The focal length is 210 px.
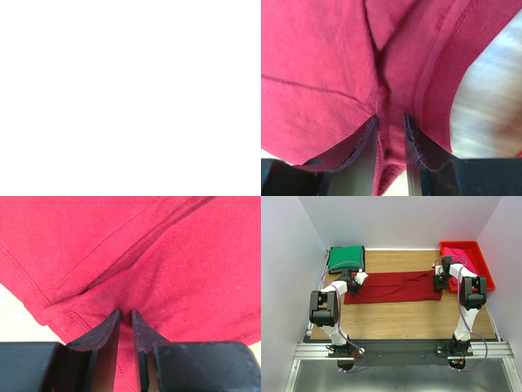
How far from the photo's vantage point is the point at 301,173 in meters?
0.04

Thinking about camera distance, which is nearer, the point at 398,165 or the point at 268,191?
the point at 268,191

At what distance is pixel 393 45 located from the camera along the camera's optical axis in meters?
0.10

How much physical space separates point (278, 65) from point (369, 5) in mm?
70

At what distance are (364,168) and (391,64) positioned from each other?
0.171ft

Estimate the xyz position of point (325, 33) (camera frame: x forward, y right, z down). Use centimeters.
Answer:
(10.8, -3.3, -3.3)

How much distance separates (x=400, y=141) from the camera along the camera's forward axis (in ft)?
0.48

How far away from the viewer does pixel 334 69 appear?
0.12 metres

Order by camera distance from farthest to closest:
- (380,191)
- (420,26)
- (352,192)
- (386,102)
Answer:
1. (380,191)
2. (386,102)
3. (420,26)
4. (352,192)

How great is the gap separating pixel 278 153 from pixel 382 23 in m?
0.16

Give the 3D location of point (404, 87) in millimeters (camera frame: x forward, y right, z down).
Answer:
(116, 7, -5)

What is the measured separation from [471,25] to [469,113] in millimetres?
61

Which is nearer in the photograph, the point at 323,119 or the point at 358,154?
the point at 358,154

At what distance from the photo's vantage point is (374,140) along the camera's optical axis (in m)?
0.13

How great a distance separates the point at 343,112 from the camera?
0.14 m

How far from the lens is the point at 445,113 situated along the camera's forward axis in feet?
0.41

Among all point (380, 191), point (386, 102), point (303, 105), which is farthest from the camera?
point (380, 191)

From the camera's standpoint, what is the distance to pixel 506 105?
123 millimetres

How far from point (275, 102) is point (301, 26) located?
2.66 inches

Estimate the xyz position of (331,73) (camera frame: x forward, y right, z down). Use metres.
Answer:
(0.122, -0.034, -0.014)

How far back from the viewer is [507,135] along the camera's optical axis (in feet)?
0.45

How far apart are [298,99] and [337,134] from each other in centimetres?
3.6
